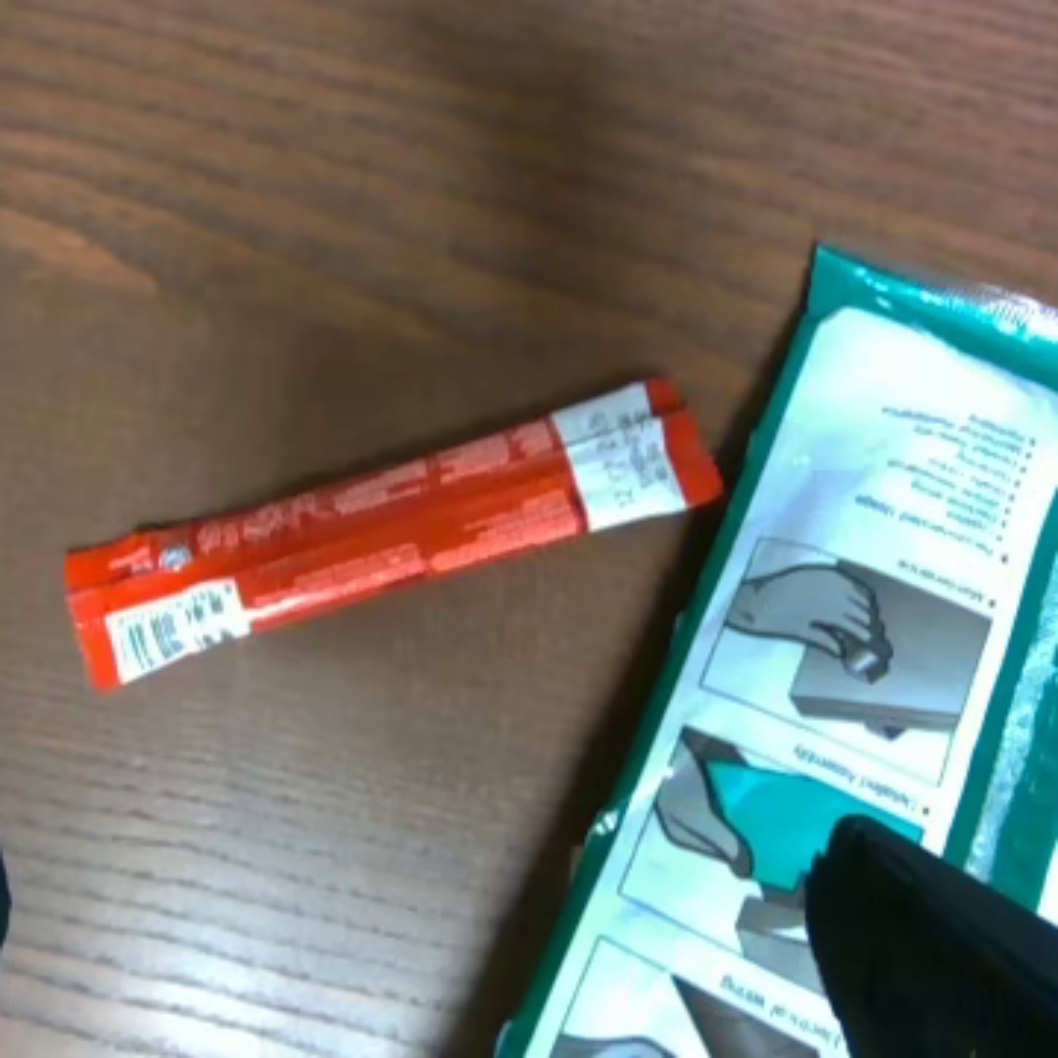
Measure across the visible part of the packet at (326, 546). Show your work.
True span ≈ 15.7 cm
Opposite edges: (74, 625), (697, 432)
Apparent span = √((697 - 74)² + (625 - 432)²) = 652 px
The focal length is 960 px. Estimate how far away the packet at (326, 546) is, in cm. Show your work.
Depth = focal length · true span / apparent span = 960 · 15.7 / 652 = 23.1 cm
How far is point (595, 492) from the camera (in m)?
0.227
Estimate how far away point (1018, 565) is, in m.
0.206
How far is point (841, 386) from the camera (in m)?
0.224
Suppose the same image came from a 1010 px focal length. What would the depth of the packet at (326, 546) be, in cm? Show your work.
Depth = focal length · true span / apparent span = 1010 · 15.7 / 652 = 24.3 cm
